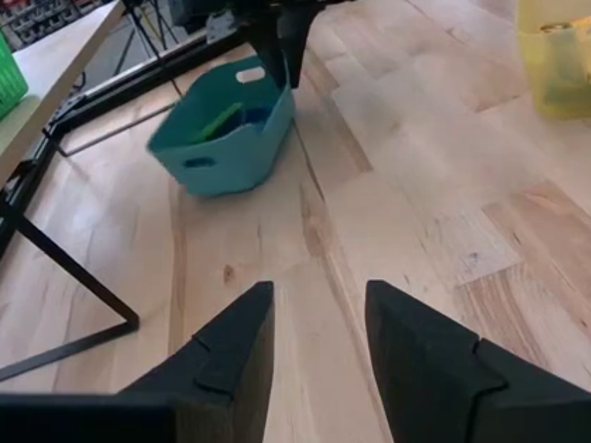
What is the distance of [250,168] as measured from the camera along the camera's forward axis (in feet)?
1.242

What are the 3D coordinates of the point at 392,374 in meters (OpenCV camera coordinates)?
(0.019, 0.030, 0.089)

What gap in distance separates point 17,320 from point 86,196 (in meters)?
0.174

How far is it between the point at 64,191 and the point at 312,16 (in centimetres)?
37.2

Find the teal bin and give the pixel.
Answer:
[224,126]

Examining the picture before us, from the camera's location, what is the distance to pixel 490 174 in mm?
300

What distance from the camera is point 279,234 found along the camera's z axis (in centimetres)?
33.9

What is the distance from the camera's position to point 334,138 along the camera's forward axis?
0.403m

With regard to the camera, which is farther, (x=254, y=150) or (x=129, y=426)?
(x=254, y=150)

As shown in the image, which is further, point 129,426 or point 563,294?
point 563,294

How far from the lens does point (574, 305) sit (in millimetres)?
218

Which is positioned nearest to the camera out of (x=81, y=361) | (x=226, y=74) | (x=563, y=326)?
(x=563, y=326)

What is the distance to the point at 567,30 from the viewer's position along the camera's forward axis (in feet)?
0.859

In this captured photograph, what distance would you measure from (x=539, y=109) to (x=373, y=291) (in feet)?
0.927

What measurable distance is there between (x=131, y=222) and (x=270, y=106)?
0.584 ft

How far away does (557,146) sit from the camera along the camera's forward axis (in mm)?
295

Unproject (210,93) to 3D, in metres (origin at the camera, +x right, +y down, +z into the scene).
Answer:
(-0.086, -0.129, 0.456)

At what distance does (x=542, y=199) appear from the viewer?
26.9 centimetres
